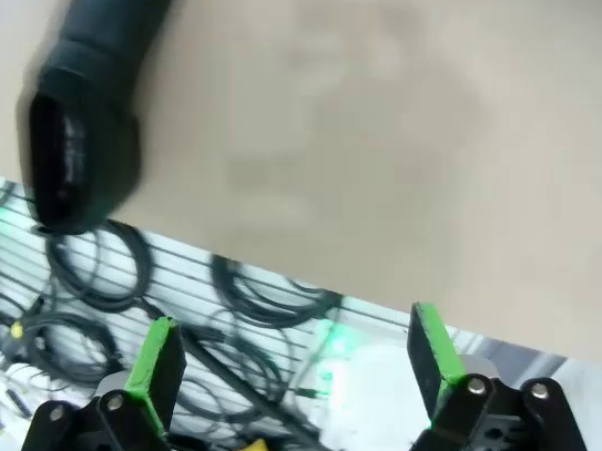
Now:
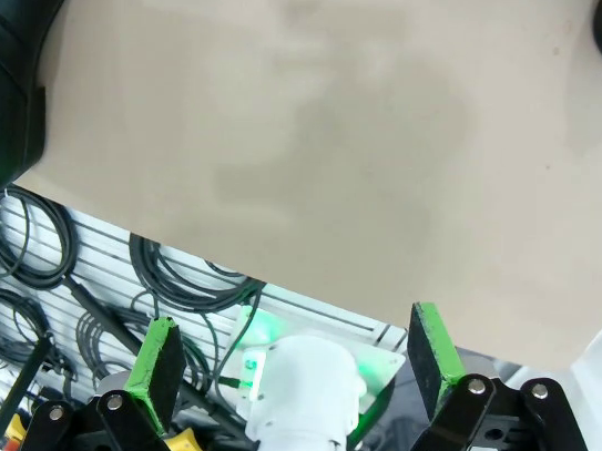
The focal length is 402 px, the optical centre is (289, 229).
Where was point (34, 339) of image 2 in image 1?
[102, 360]
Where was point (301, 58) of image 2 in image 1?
[403, 90]
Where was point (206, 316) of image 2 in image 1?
[283, 331]
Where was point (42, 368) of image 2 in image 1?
hidden
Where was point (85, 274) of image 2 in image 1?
[160, 295]
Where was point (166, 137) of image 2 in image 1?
[272, 167]
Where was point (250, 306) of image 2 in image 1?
[329, 320]
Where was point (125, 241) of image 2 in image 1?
[205, 262]
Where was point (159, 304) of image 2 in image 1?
[236, 321]
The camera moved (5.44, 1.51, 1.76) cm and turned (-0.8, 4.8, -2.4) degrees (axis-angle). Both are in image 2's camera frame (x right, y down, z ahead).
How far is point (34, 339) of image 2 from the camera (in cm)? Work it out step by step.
Match in image 1: (102, 360)
Lens distortion: too large to triangulate
Depth: about 60.3 cm
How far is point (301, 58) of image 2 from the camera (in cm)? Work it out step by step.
Match in image 1: (403, 90)
Lens distortion: too large to triangulate
Depth: about 24.9 cm
